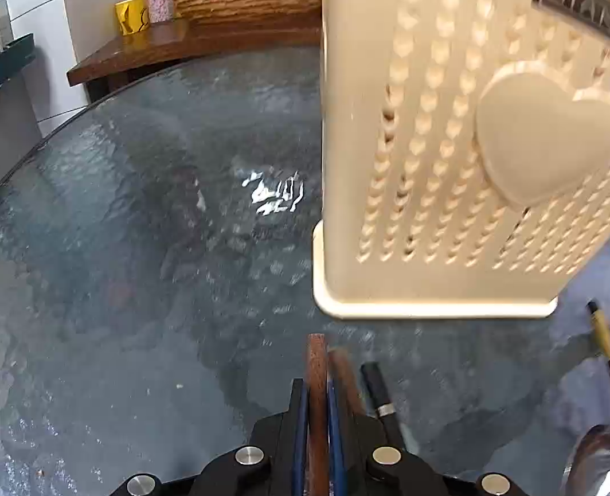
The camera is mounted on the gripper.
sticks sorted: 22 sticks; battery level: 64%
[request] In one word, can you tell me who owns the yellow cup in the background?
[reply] Unknown
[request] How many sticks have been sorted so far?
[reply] So far, 22 sticks have been sorted.
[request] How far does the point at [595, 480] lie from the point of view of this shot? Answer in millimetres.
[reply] 79 millimeters.
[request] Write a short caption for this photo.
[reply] A gripper holds a thin brown stick over a dark glass-topped table beside a cream perforated container.
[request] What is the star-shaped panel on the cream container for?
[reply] The panel on the cream container is heart-shaped, not star-shaped, and it looks like decoration.
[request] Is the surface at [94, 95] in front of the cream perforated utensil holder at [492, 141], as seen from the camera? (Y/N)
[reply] N.
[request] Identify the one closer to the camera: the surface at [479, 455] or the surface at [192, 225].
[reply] The surface at [479, 455].
